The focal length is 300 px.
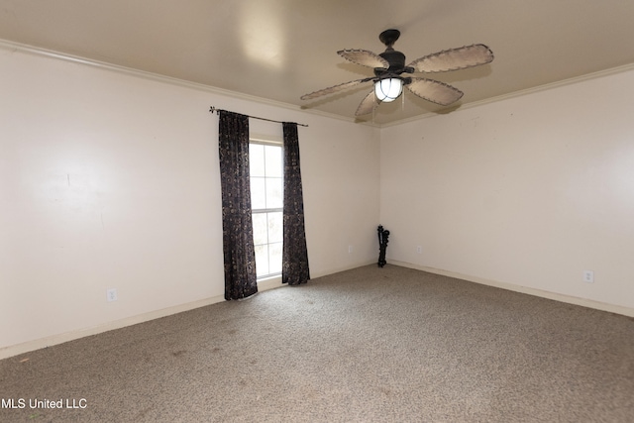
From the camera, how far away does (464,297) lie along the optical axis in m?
3.67

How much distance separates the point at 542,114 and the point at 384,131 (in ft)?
7.78

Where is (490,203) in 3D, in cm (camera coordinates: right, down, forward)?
(239, -11, 409)

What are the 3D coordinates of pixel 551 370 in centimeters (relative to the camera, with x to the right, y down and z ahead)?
(170, 116, 216)

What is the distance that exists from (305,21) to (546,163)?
3.29 m

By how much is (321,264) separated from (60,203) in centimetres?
324

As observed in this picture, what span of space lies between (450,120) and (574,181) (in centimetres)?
176

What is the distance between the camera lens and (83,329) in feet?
9.07

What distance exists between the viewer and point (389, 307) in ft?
11.1

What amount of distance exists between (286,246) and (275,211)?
511 mm

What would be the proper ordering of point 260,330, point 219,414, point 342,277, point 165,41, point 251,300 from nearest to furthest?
point 219,414, point 165,41, point 260,330, point 251,300, point 342,277

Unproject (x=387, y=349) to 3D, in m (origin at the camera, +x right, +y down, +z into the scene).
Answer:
(0.60, 1.16, 2.50)

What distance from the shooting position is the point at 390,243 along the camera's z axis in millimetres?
5410

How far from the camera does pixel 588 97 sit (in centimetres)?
325

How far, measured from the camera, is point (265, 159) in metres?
4.11

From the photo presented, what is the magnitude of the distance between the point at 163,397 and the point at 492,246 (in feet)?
13.5

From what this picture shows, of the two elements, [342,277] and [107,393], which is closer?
[107,393]

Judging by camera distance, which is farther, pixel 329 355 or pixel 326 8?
pixel 329 355

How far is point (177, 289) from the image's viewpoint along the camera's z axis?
3.33m

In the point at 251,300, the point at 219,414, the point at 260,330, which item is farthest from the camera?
the point at 251,300

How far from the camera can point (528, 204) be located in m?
3.73

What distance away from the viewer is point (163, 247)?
3.22 m

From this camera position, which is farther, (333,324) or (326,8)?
(333,324)
